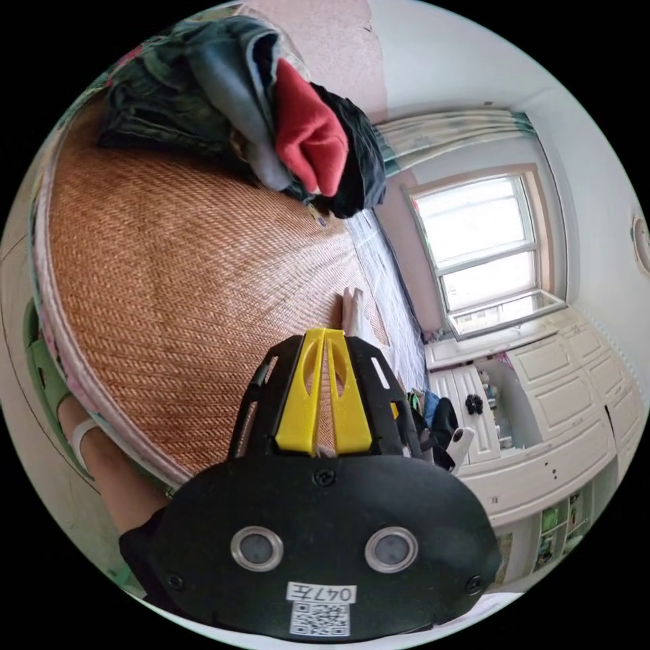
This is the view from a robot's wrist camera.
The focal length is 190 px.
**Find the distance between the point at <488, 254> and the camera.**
It's 144.9 in away.

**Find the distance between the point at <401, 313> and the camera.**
It's 131.3 in away.

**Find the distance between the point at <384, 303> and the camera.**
It's 79.4 in away.

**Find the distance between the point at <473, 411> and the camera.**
It's 110.6 in away.

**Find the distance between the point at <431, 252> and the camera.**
It's 166.0 in away.

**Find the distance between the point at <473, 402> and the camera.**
It's 114.0 in away.

